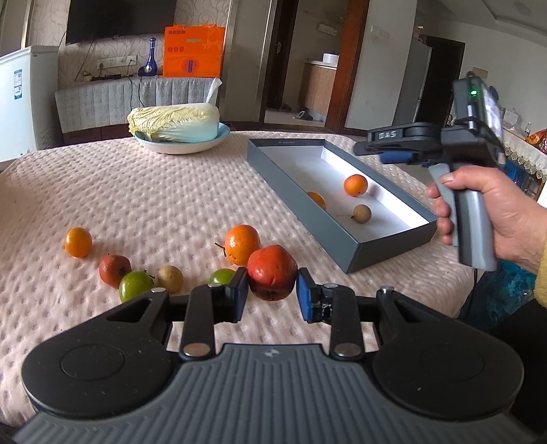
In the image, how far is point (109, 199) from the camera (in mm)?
300

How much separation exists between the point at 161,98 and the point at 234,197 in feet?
5.050

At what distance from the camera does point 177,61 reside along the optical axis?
1408 millimetres

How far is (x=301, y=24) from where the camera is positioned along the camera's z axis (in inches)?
112.37

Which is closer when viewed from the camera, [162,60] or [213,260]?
[213,260]

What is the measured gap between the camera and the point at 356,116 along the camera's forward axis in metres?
2.684

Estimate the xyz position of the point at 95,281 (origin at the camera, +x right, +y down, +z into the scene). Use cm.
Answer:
(-16.5, 6.3, 19.0)

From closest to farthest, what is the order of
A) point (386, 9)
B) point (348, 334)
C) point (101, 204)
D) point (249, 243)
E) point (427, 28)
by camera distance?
point (348, 334), point (249, 243), point (101, 204), point (386, 9), point (427, 28)

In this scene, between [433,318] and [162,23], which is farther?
[162,23]

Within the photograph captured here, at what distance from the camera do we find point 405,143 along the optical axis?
0.226m

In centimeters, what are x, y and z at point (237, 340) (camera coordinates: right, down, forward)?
(-2.6, 9.5, 17.5)

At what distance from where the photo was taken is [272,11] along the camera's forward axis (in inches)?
66.47

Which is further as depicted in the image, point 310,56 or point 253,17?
point 310,56

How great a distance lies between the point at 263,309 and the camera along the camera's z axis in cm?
20.5

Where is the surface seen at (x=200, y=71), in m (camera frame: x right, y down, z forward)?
(-0.496, -0.976, 1.502)

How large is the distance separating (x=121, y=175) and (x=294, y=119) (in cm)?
297.7

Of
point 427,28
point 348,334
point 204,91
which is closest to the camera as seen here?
point 348,334

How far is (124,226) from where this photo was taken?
26.2 cm

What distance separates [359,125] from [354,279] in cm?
292.6

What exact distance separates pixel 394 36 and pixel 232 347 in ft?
10.840

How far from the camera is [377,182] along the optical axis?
40.1 cm

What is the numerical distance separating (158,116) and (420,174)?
7.954ft

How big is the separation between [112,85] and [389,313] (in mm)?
1870
